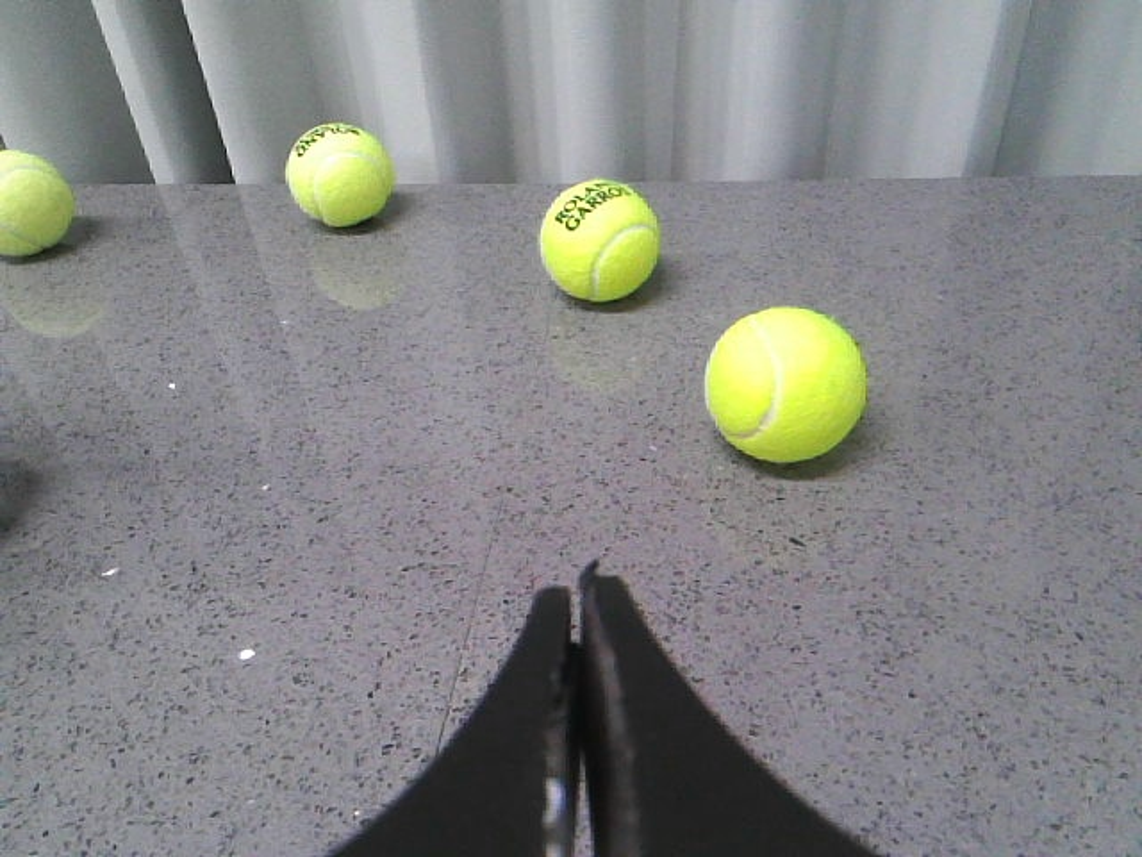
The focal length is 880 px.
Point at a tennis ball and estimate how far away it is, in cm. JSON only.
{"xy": [787, 382], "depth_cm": 34.9}
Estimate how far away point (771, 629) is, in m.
0.315
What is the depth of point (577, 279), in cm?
48.0
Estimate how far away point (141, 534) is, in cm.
37.4
